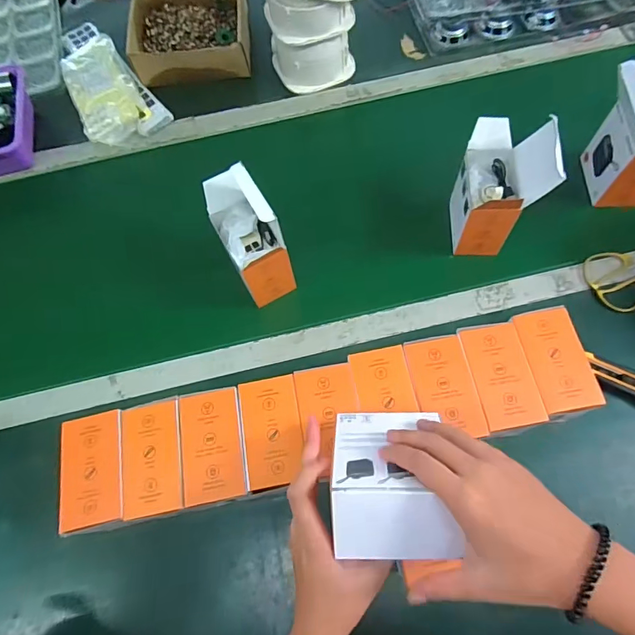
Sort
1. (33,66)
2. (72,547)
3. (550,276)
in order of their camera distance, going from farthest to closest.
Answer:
(33,66) > (550,276) > (72,547)

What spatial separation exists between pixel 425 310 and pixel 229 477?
13.14 inches

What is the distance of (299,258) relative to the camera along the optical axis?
0.957m

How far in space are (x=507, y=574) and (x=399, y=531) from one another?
7.8cm

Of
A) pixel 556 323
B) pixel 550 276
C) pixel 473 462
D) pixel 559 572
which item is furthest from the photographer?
pixel 550 276

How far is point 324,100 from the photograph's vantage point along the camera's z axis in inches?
29.75

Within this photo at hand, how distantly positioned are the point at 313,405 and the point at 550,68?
703mm

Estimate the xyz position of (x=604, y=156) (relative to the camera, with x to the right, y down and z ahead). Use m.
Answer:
(0.416, -0.233, 0.609)

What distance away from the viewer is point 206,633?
1.565 ft

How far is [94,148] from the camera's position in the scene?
2.502 ft

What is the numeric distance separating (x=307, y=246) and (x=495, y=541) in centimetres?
76.2

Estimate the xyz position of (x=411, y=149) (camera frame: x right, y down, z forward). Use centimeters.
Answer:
(19.2, -34.0, 86.4)

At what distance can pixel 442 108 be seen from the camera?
2.636 feet

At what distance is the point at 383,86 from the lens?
76.6 cm

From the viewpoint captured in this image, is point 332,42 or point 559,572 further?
point 332,42

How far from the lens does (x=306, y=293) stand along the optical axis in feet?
3.197

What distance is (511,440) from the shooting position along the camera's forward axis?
519mm

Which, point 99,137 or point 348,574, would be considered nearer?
point 348,574

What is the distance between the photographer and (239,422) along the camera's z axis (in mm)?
456

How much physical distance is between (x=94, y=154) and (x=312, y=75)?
1.335 feet

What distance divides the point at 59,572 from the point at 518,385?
56.5cm

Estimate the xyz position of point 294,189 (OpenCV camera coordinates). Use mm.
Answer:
(-47, -272, 912)

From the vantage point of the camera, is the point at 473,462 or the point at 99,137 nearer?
the point at 473,462
